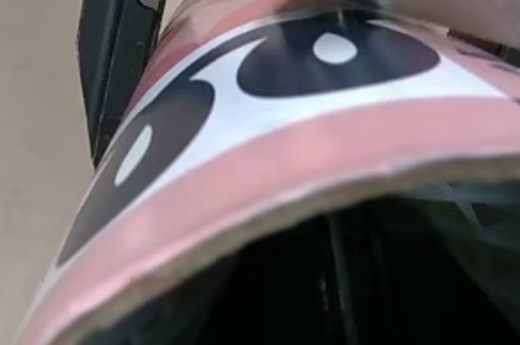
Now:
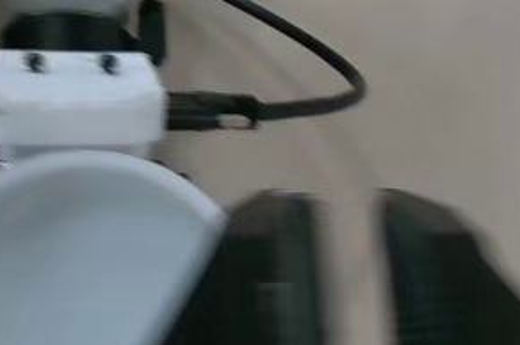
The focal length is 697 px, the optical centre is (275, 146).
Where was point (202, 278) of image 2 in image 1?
on the gripper
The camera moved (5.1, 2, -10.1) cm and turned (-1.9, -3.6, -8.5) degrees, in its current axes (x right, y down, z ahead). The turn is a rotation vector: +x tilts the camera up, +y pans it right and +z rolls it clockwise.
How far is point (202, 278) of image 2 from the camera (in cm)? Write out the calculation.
In image 1: it moves with the camera, so can't triangulate
Estimated depth ≈ 7.6 cm
